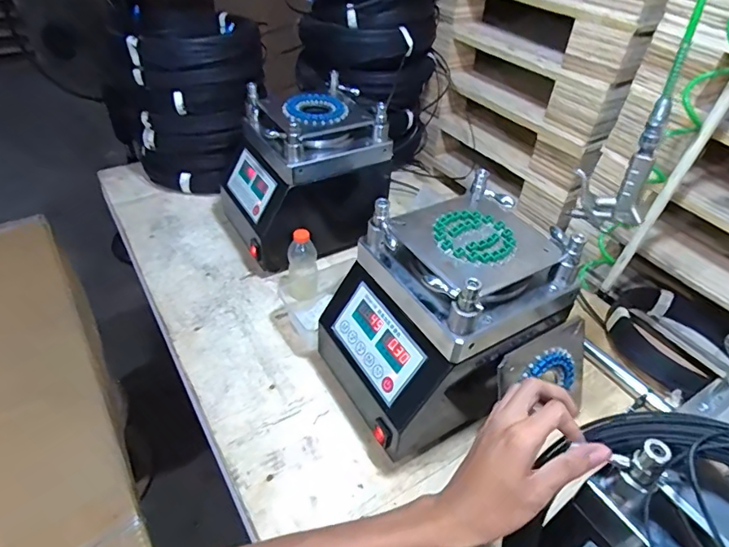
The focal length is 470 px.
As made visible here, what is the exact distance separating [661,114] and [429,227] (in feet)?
0.961

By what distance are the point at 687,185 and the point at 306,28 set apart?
918mm

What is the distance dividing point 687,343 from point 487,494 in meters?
0.778

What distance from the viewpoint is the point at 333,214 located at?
1.015m

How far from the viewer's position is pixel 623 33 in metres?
0.866

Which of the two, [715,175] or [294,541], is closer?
[294,541]

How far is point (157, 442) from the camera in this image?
1.439 m

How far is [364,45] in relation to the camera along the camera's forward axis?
105.8 centimetres

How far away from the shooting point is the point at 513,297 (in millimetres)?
579

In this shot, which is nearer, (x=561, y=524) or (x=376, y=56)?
(x=561, y=524)

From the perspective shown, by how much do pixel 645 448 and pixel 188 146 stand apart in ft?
3.369

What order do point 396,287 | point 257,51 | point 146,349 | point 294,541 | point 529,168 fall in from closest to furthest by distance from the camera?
1. point 294,541
2. point 396,287
3. point 257,51
4. point 529,168
5. point 146,349

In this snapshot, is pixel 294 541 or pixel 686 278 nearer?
pixel 294 541

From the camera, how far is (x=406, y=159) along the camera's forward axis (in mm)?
1328

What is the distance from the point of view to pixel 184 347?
80.2 centimetres

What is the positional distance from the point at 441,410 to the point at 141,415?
1.115 metres

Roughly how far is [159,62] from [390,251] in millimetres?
676

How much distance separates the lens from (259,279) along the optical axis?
3.072ft

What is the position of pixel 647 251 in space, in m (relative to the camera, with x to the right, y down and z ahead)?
(0.557, -0.042, 0.929)

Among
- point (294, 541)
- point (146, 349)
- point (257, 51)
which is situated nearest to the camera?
point (294, 541)

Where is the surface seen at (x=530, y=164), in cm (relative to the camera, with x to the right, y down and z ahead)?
(39.9, -26.4, 113.9)

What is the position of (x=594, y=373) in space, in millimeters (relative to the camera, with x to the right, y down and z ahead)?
(389, 169, 798)

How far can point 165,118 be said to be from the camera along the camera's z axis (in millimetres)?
1015
